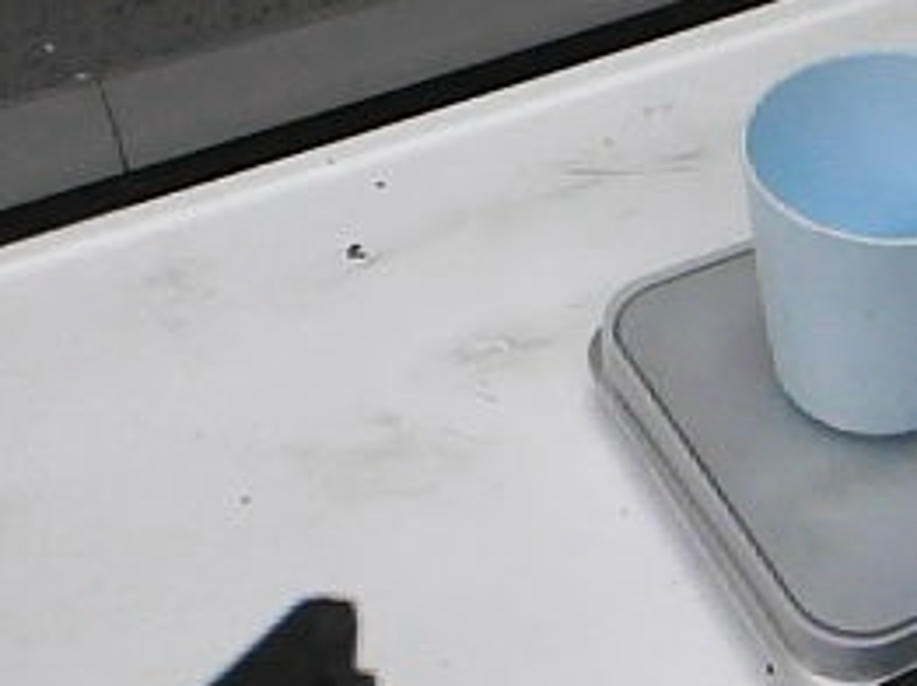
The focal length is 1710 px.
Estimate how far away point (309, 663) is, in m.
0.105
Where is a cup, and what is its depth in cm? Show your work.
Pixel: (890, 162)
Edges: (894, 54), (894, 432)
Size in pixels = 432 − 54 = 378 px
True size ≈ 9.9 cm
Depth = focal length × true size / size in pixels = 1710 × 9.9 / 378 = 44.8 cm
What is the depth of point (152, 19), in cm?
55.0
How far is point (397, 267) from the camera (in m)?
0.569
